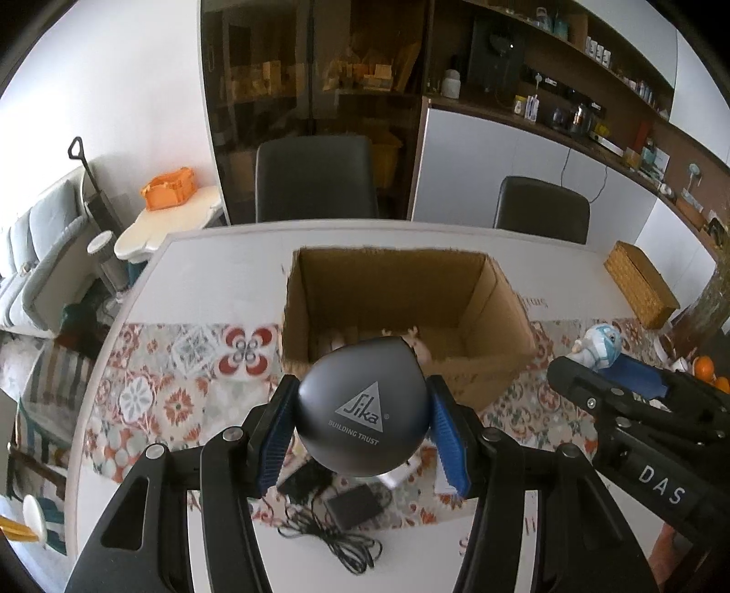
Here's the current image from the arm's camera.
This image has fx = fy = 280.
Operator: Using depth, how far is point (466, 516) from point (523, 146), in mm?
Robot: My estimate is 1182 millimeters.
Operator: Using depth, how far is point (543, 408) from point (161, 351), in mm?
Robot: My estimate is 611 millimeters.
Operator: Using depth, how far is point (249, 436) from point (196, 358), in mm?
Robot: My estimate is 377 millimeters.
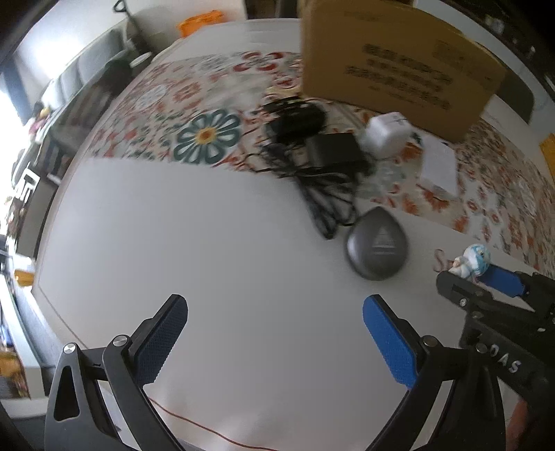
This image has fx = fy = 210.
Operator: Using depth, how far is point (206, 374) from point (269, 282), in mm?
Robot: My estimate is 104 millimeters.
Operator: Using depth, how far is point (353, 142) from point (224, 158), in mm?
Robot: My estimate is 134 millimeters.
Operator: Using depth, how far is point (214, 360) from point (261, 245), in mm?
Robot: My estimate is 112 millimeters.
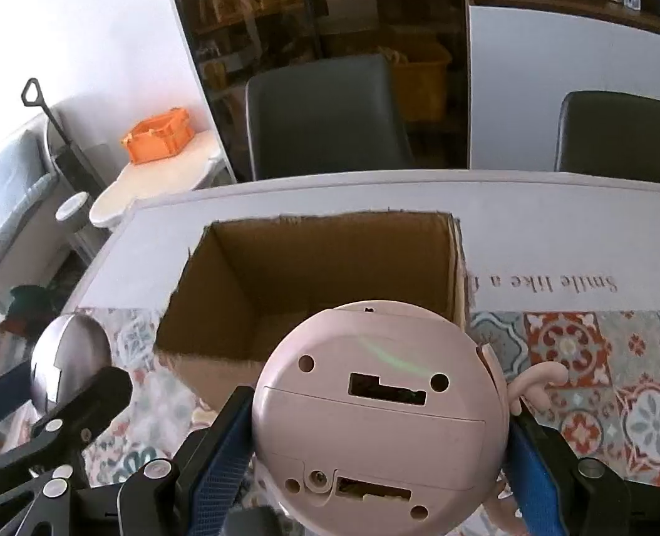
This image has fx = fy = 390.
Operator: Using depth, how far is point (124, 143) from point (392, 2), in mm?
Robot: My estimate is 1246 millimeters.
Operator: Using depth, how far is point (418, 53) from point (308, 289), in mm?
Robot: My estimate is 982 millimeters.
Operator: Using depth, how far is point (81, 210) from point (516, 201), in mm?
Robot: My estimate is 1646 millimeters.
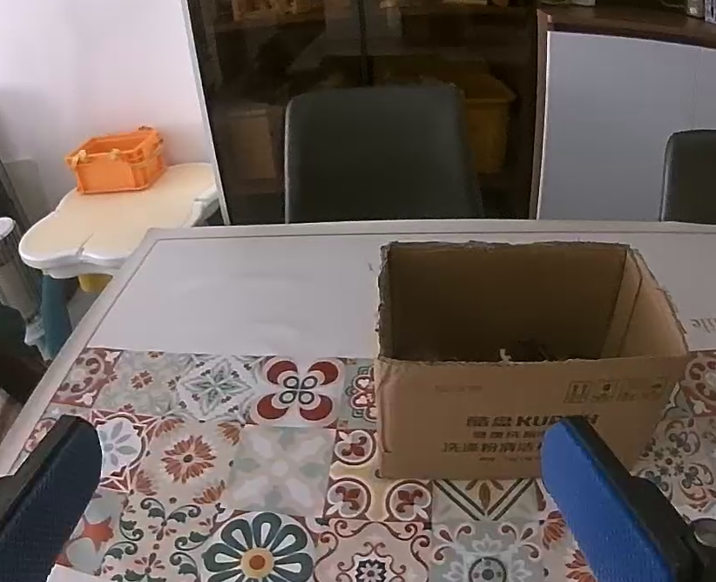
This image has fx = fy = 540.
Operator: Using depth, how far is point (43, 118) from point (532, 201), in mm?
Robot: My estimate is 1720 millimeters.
Operator: Using depth, how far is point (386, 145) from point (257, 568), in mm?
Robot: My estimate is 866 millimeters.
Operator: Using depth, how far is point (541, 77) from point (374, 253), in mm?
Robot: My estimate is 681 millimeters.
